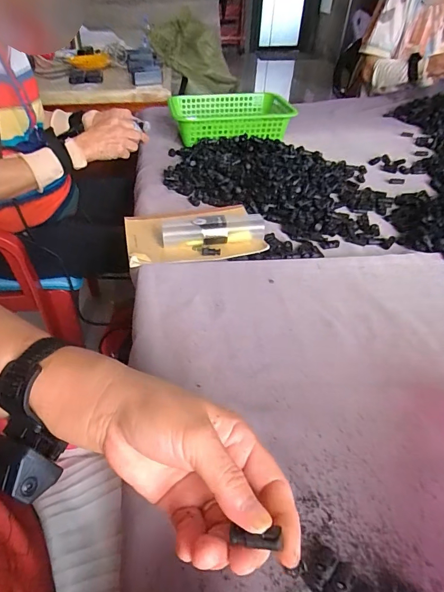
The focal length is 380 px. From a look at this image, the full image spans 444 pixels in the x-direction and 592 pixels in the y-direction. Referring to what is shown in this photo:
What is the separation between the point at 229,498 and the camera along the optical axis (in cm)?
20.3

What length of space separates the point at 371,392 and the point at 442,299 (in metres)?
0.20

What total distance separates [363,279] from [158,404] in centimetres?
39.6

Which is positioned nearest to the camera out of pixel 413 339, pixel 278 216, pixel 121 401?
pixel 121 401

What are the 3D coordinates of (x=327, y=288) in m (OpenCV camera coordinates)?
(0.137, -0.010, 0.520)

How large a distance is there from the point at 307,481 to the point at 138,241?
423mm

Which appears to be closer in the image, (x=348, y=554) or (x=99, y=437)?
(x=99, y=437)

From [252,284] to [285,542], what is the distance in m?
0.34

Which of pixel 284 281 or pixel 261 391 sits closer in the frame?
pixel 261 391

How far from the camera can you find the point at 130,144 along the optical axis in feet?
2.50

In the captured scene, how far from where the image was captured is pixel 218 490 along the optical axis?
206 millimetres

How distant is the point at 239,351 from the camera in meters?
0.42

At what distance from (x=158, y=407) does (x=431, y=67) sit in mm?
1378

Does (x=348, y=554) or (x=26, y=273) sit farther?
(x=26, y=273)

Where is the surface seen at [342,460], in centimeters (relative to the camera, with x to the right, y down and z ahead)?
(10.1, 14.1, 33.7)

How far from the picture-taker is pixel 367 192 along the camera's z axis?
0.79 meters

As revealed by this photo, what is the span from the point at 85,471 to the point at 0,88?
0.63 metres

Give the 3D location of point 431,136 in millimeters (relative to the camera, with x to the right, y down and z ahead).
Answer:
(531, -410, 1045)

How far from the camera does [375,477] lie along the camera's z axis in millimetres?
329

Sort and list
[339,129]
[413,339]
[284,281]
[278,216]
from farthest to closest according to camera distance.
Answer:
[339,129]
[278,216]
[284,281]
[413,339]

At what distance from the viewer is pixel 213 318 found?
458mm

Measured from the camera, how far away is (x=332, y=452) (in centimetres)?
34.2

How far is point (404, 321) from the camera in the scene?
1.559 feet
